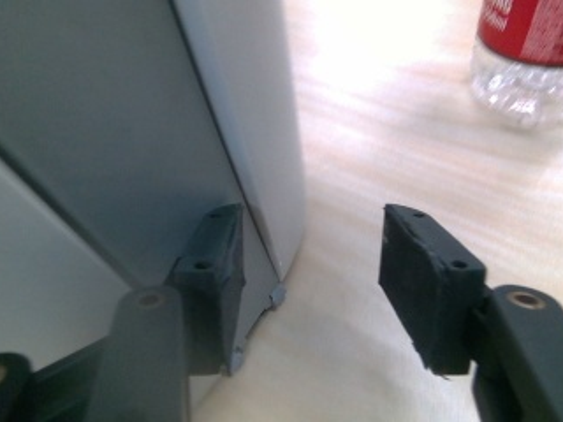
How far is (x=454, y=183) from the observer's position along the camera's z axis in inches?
7.21

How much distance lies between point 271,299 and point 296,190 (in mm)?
47

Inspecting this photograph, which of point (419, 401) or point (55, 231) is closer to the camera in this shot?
point (55, 231)

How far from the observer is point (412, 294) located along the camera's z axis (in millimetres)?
86

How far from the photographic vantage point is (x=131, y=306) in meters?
0.066

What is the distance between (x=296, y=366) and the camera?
5.72 inches

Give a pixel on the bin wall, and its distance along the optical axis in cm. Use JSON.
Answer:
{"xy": [83, 159], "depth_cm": 6.6}

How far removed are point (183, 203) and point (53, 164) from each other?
27 mm

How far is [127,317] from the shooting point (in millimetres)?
64

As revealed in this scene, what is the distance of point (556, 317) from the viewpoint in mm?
63

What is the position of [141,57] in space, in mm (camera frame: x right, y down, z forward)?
(-25, -28, 69)

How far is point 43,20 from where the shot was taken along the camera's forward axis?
62 millimetres

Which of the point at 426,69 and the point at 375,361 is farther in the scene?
the point at 426,69

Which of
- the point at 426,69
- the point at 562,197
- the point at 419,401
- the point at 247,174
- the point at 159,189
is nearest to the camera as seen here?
the point at 159,189

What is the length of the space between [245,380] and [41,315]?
92 millimetres

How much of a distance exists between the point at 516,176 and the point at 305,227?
10.2cm

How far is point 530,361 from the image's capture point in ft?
0.177

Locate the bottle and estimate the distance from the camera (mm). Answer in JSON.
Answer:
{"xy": [553, 53], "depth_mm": 160}

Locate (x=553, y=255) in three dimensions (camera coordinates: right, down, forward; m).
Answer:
(0.110, 0.018, 0.155)
